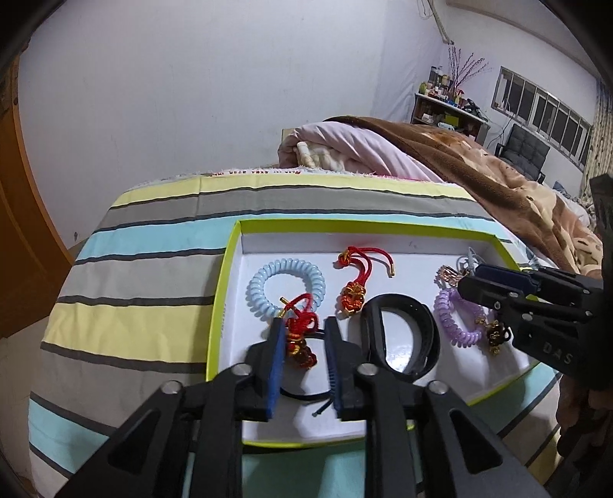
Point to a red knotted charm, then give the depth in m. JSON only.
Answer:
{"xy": [300, 336], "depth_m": 0.126}

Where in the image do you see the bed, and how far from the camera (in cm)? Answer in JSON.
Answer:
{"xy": [145, 276], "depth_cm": 16.6}

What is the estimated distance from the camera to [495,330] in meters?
0.14

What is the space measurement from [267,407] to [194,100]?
114.9 cm

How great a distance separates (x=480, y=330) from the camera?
14.7cm

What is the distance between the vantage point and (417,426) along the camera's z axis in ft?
0.19

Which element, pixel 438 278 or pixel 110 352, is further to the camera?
pixel 438 278

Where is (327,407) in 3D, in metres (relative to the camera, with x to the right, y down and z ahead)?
(0.014, 0.080, 0.113)

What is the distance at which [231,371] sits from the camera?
7.5cm

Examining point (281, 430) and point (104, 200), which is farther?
point (104, 200)

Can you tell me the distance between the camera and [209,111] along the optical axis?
861 mm

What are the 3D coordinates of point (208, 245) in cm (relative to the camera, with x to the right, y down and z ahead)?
(-8.4, -1.6, 19.7)

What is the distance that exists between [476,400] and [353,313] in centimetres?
10.7

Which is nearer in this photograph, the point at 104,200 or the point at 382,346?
the point at 382,346

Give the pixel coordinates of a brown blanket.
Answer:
(479, 168)

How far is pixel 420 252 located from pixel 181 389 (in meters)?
0.22

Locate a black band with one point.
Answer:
(400,336)

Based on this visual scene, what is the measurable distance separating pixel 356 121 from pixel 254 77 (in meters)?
0.71

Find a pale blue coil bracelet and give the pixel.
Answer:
[287,285]

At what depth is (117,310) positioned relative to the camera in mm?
139

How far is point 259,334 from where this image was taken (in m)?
0.14

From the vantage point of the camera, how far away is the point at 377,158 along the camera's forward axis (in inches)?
18.42

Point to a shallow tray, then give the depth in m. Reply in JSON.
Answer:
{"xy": [226, 306], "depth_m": 0.133}
